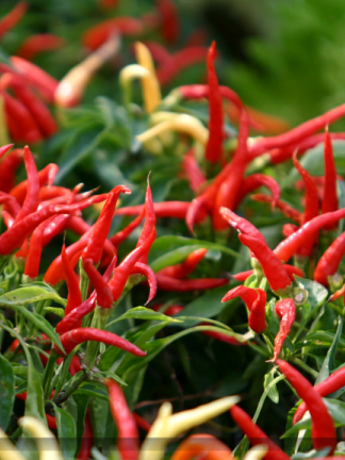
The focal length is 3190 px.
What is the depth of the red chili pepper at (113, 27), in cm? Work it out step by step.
Opposite edges: (81, 42), (140, 21)
Real size ≈ 4.6 cm
Size in pixels = √((140 − 81)² + (42 − 21)²) = 63 px
Distance from the camera = focal length × real size / size in pixels = 3190 × 4.6 / 63 = 232.9 cm
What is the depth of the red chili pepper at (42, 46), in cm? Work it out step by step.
Opposite edges: (16, 54), (59, 37)
Real size ≈ 3.0 cm
Size in pixels = √((59 − 16)² + (54 − 37)²) = 46 px
Distance from the camera = focal length × real size / size in pixels = 3190 × 3.0 / 46 = 208.0 cm
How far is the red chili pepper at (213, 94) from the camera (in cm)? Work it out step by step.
Opposite edges: (215, 42), (213, 163)
Real size ≈ 5.9 cm
Size in pixels = √((215 − 213)² + (163 − 42)²) = 121 px
Distance from the camera = focal length × real size / size in pixels = 3190 × 5.9 / 121 = 155.5 cm
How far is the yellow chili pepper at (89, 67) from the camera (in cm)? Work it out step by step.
Opposite edges: (116, 31), (58, 106)
Real size ≈ 5.2 cm
Size in pixels = √((116 − 58)² + (106 − 31)²) = 95 px
Distance from the camera = focal length × real size / size in pixels = 3190 × 5.2 / 95 = 174.6 cm
